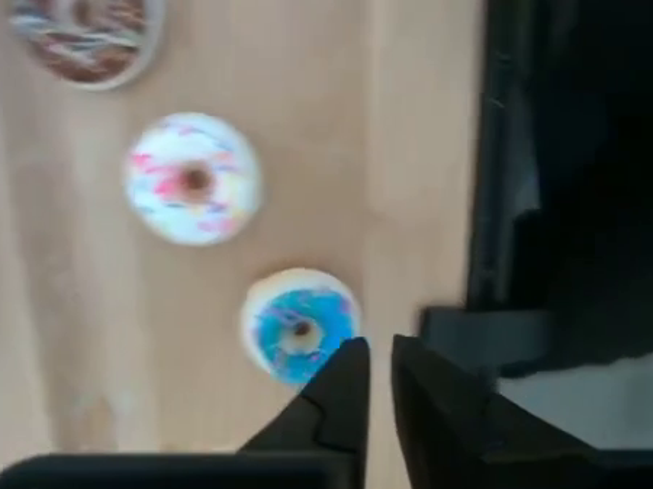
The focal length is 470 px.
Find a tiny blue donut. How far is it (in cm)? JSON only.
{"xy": [301, 314], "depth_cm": 18.3}
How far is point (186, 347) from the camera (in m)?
0.204
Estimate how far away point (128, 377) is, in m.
0.205
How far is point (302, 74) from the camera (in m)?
0.180
